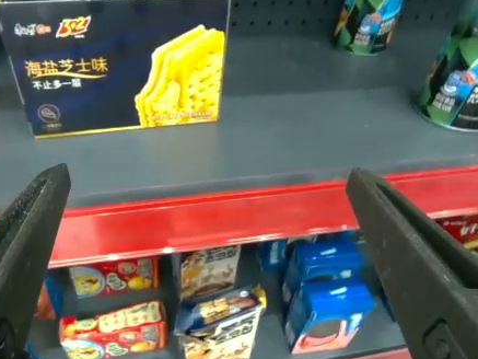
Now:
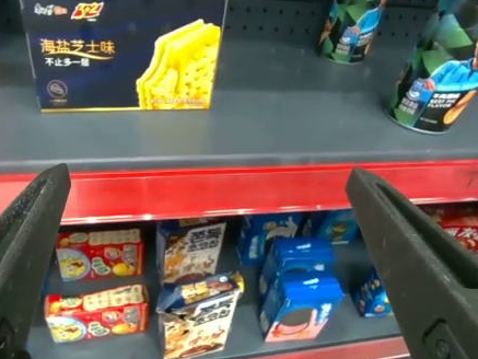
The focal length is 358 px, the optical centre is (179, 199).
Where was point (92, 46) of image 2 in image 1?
[82, 65]
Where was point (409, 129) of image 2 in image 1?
[446, 128]
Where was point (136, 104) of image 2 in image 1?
[136, 122]
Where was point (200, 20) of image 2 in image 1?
[201, 26]
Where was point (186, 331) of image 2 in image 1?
[207, 350]
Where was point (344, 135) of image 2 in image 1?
[370, 140]
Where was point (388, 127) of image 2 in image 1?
[422, 128]
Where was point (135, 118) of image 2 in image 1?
[136, 138]
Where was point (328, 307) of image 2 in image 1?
[359, 316]
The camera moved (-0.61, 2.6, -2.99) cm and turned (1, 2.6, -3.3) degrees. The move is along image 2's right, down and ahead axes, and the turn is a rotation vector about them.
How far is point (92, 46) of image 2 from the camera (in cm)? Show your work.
Match in image 1: (82, 65)
Lens distortion: small
Without the rotation = (82, 65) rotated by (-1, -2.6, 3.3) degrees = (73, 65)
Shift in x = 73 − 92 = -19 px
Pixels from centre = 73 − 179 = -106 px
Depth = (focal length × move right − pixels from centre × move ahead) ÷ shift = (358 × (-0.61) − (-106) × (-2.99)) ÷ (-19) = (-218.38 − 316.94) ÷ (-19) = -535.32 ÷ (-19) = 28.2 cm
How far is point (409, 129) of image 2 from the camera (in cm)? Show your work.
Match in image 1: (446, 128)
Lens distortion: too large to triangulate
Depth ≈ 35.4 cm
